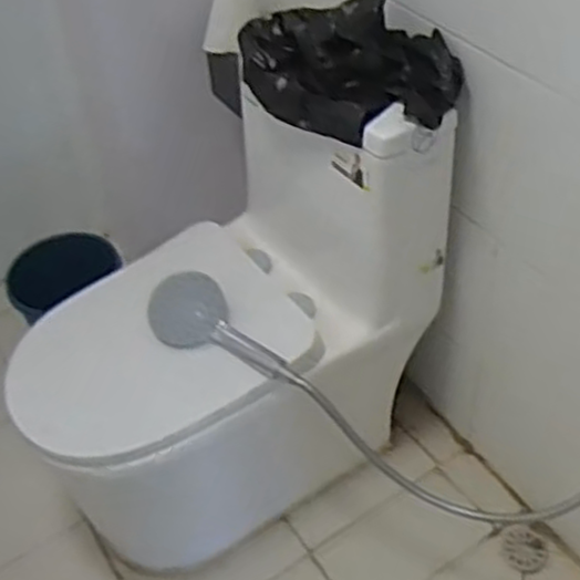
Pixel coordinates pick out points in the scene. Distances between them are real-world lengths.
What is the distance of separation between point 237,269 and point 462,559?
650 mm

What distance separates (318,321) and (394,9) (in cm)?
50.2

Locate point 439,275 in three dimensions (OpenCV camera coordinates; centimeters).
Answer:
(24.4, -2.6, 136.2)

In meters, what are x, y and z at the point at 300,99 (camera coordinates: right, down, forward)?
(0.015, -0.270, 1.162)

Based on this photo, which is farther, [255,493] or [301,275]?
[255,493]

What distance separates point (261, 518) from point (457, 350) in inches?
18.15

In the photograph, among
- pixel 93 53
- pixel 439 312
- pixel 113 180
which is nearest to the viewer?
pixel 439 312

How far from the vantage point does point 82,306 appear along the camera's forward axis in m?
1.352

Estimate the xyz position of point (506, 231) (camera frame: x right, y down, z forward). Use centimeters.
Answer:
(34.6, -9.4, 132.8)

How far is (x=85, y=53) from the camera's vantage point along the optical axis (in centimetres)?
172.9

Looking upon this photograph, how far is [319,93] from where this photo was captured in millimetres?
1154

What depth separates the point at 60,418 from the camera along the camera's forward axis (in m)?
1.256

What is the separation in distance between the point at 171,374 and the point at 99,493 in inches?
15.52

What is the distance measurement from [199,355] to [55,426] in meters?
0.235

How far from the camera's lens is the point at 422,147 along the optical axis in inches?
44.55

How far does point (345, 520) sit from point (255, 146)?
2.268 ft

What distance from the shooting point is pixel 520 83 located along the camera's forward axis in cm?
119.9

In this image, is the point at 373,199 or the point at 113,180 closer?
the point at 373,199

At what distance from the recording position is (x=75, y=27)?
1.694 m

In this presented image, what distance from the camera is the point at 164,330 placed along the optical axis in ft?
4.204

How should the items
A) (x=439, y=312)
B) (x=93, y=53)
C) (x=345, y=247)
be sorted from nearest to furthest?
(x=345, y=247), (x=439, y=312), (x=93, y=53)

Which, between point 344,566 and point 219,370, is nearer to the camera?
point 219,370

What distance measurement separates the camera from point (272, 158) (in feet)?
4.559
